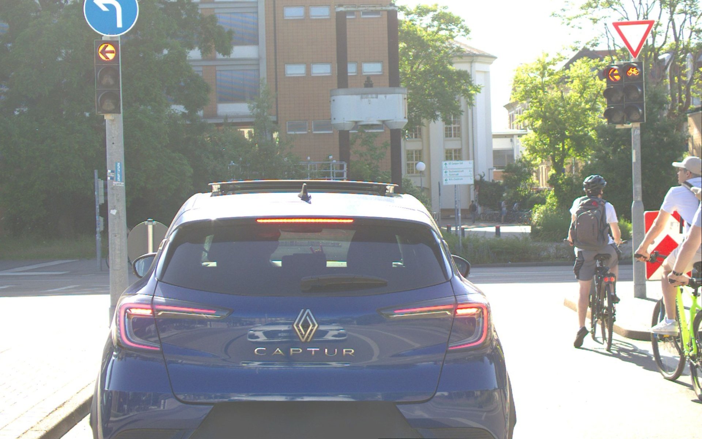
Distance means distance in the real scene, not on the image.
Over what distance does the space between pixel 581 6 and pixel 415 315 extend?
67124 mm

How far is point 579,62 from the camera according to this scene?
69.0 m

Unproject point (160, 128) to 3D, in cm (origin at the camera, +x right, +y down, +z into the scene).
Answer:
(-791, -360, 5263)

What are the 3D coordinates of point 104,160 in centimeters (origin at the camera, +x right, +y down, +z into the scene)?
(-1028, -228, 5261)

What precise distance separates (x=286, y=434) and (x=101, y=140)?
156 feet

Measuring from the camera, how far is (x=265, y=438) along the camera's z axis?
4802 mm

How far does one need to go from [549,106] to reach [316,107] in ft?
48.1

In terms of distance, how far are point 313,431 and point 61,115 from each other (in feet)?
162

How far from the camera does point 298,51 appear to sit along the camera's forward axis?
7944cm

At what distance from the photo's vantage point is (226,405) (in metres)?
4.83

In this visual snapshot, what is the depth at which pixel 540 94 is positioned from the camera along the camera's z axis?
79020 millimetres

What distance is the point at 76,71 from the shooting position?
51.3 m

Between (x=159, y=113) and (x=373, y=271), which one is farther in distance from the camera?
(x=159, y=113)

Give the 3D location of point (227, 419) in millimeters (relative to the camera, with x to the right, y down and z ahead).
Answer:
(-463, 776, 4801)

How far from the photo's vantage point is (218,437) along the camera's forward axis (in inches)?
192

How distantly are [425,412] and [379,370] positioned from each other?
242 mm

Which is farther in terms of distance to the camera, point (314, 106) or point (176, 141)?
point (314, 106)

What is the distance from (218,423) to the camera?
4.85 m

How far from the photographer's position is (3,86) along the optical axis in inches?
2010

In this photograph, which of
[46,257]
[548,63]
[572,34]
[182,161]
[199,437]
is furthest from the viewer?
[548,63]

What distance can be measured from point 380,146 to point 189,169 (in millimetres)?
17381

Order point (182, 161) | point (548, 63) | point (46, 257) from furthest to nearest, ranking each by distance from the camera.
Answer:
point (548, 63) > point (182, 161) > point (46, 257)

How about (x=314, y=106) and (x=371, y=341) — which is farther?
(x=314, y=106)
